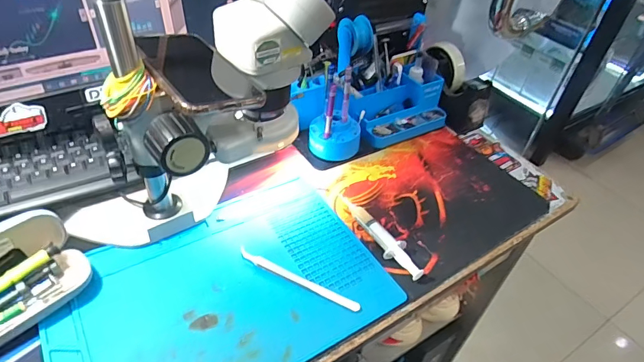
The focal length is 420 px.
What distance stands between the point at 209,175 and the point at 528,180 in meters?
0.464

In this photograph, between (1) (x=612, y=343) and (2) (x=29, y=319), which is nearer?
(2) (x=29, y=319)

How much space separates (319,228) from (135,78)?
270 mm

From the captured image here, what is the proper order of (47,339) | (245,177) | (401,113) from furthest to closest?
(401,113) → (245,177) → (47,339)

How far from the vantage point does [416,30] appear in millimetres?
674

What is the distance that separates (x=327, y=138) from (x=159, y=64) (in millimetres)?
239

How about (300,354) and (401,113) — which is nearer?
(300,354)

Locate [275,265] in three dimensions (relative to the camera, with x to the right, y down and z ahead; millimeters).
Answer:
(-53, 97, 477)

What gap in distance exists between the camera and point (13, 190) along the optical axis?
0.459 metres

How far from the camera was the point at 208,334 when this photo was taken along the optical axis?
415 mm

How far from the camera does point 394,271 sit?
1.584 feet

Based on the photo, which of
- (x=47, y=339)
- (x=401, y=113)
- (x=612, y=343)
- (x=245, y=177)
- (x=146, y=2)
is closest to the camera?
(x=47, y=339)

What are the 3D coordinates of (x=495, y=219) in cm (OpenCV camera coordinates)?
(23.2, 5.2, 56.0)

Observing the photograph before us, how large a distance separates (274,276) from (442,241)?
8.42 inches

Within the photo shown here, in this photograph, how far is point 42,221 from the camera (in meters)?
0.429

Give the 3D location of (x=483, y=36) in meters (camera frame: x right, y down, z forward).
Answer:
(0.275, -0.246, 0.717)

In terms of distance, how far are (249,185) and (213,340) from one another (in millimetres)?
221

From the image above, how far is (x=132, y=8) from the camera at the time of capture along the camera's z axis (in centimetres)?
47.0

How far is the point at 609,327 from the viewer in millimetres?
1205

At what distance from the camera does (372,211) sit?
558mm

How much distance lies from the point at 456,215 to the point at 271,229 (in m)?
0.245

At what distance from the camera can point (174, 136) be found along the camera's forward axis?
1.224 feet

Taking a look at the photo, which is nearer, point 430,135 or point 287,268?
point 287,268
